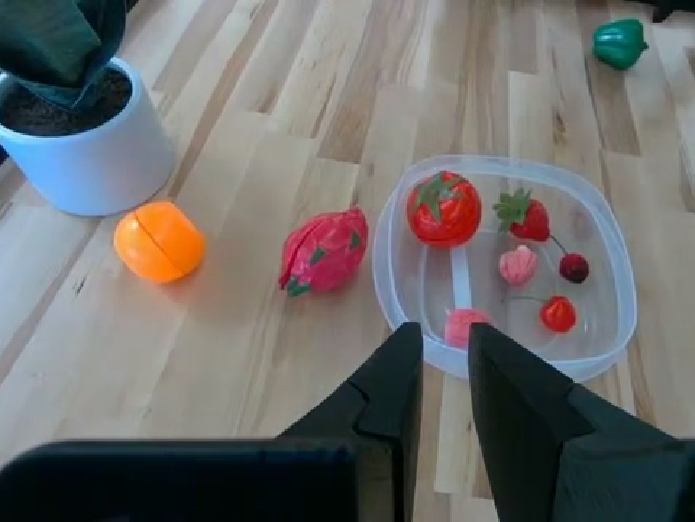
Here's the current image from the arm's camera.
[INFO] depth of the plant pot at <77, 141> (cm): 30.5
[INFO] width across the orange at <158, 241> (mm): 54
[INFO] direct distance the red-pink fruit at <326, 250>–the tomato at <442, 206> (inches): 3.4
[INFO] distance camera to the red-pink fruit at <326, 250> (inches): 12.3
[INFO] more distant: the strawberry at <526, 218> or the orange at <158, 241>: strawberry
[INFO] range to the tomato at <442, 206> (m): 0.329
